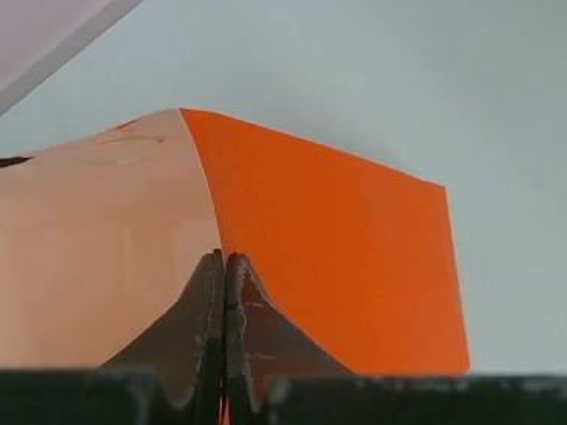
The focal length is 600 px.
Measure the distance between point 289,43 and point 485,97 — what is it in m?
0.15

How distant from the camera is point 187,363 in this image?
0.265 feet

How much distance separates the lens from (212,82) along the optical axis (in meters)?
0.48

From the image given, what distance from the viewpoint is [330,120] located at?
1.475 ft

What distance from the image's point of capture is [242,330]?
9.5cm

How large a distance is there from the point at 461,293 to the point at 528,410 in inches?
15.36

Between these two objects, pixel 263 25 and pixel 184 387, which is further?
pixel 263 25

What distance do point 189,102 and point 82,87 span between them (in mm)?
108

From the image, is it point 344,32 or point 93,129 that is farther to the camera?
point 93,129

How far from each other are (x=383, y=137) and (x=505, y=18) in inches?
4.60

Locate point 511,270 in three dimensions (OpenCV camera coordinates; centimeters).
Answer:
(14.9, 3.8, 40.3)

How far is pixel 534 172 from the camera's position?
408 millimetres

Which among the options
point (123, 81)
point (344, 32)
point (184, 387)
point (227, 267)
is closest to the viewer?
point (184, 387)

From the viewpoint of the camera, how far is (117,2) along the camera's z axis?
1.710 feet

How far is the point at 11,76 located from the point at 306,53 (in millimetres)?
286

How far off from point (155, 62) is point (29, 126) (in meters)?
0.14

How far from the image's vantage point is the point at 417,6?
44.4 cm

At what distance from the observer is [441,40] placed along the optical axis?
43.6cm

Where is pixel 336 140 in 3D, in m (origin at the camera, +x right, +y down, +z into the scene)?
(0.039, -0.054, 0.447)

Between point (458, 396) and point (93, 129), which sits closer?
point (458, 396)

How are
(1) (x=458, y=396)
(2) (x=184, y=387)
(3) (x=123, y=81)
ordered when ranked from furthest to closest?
1. (3) (x=123, y=81)
2. (2) (x=184, y=387)
3. (1) (x=458, y=396)

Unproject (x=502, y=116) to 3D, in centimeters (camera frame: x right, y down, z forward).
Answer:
(14.9, -6.6, 41.8)

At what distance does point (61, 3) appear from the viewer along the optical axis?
19.69 inches
